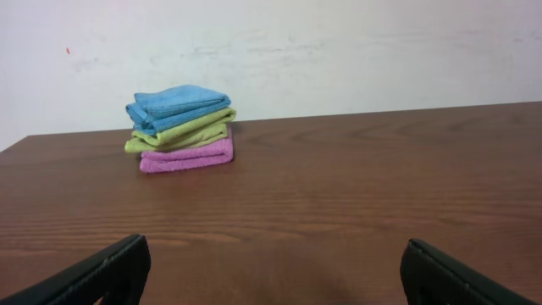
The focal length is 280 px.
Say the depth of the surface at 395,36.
58.6cm
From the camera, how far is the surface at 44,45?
59.9cm
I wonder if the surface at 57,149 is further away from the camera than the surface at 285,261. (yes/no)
Yes
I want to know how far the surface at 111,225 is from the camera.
35.9cm
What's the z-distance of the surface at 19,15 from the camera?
57.6cm
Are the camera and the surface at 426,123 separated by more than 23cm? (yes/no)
Yes
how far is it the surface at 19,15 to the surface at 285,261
73.9cm
